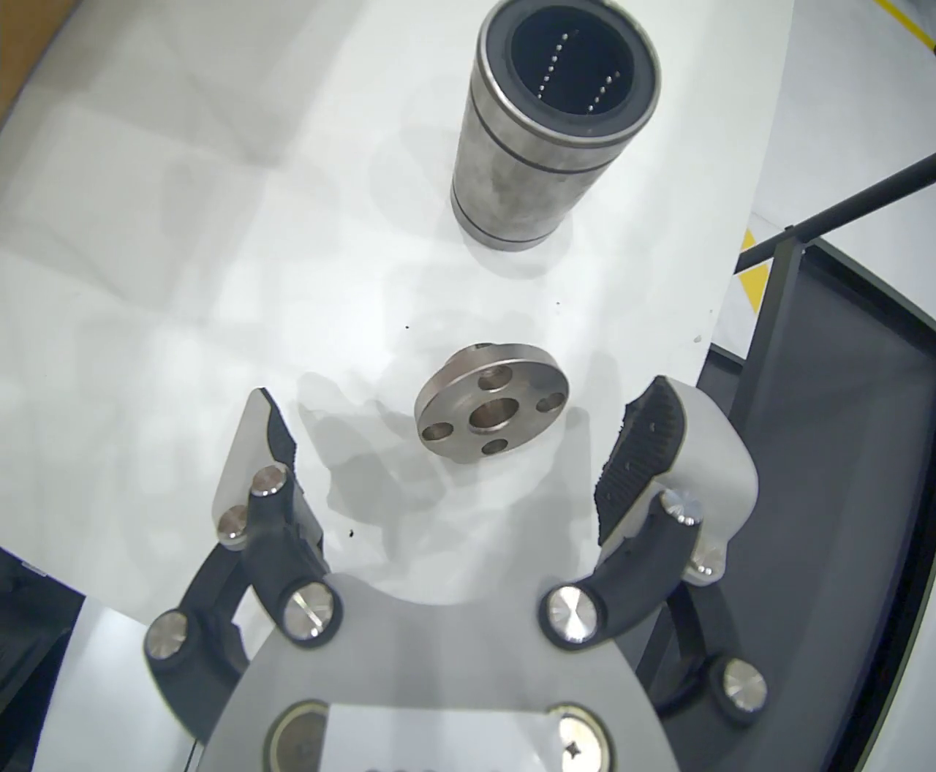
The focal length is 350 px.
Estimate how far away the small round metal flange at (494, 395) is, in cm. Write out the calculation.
Physical size ≈ 4.9 cm
Opposite edges: (416, 422), (563, 373)
Size in pixels = √((563 - 416)² + (422 - 373)²) = 155 px
Depth = focal length · physical size / size in pixels = 350 · 4.9 / 155 = 11.1 cm
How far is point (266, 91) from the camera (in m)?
0.147
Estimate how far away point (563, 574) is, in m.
0.151
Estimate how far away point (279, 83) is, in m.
0.148
